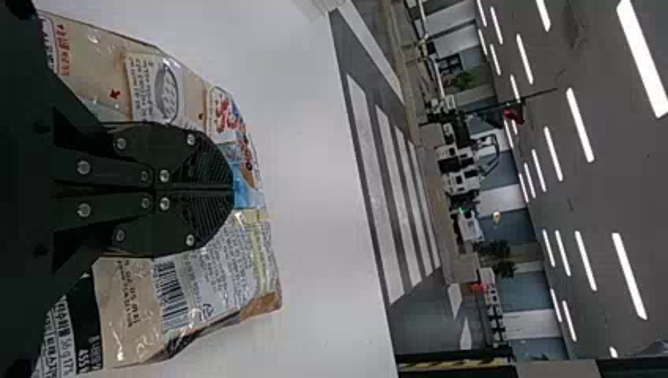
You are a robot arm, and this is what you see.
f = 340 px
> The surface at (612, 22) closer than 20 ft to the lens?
yes
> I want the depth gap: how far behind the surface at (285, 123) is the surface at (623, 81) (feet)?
11.4 ft
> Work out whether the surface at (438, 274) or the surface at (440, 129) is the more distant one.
the surface at (440, 129)
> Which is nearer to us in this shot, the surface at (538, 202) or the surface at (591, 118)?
the surface at (591, 118)
